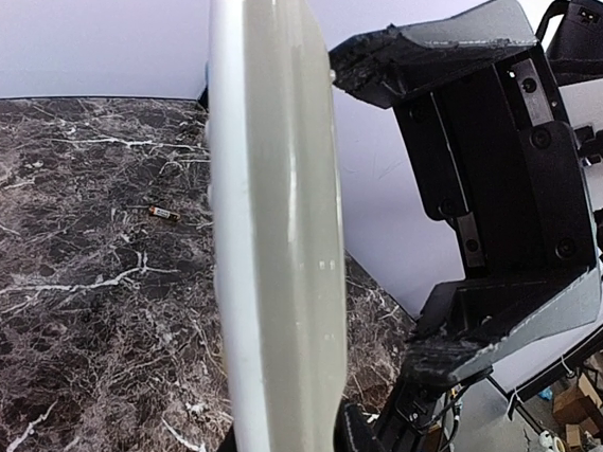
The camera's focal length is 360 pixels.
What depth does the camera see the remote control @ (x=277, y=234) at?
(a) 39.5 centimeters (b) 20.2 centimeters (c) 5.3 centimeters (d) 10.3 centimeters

(c) 5.3 centimeters

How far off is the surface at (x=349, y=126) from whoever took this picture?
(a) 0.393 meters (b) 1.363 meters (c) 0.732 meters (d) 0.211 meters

(c) 0.732 meters

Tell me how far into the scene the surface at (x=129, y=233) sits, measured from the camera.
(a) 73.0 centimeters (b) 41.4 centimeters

(b) 41.4 centimeters

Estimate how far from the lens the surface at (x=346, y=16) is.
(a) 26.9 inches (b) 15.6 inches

(a) 26.9 inches

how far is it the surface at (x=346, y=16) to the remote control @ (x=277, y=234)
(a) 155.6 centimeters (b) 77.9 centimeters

(b) 77.9 centimeters

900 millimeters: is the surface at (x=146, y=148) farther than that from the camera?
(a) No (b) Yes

(a) No

